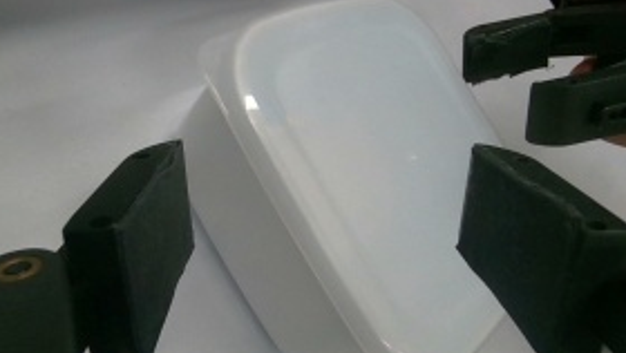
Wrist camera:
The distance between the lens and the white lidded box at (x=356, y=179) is 5.8 inches.
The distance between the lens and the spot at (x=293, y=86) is 5.8 inches.
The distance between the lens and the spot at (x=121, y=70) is 7.4 inches.
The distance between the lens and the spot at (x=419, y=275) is 5.9 inches.
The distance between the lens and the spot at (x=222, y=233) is 6.9 inches.
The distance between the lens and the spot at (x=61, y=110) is 6.6 inches.
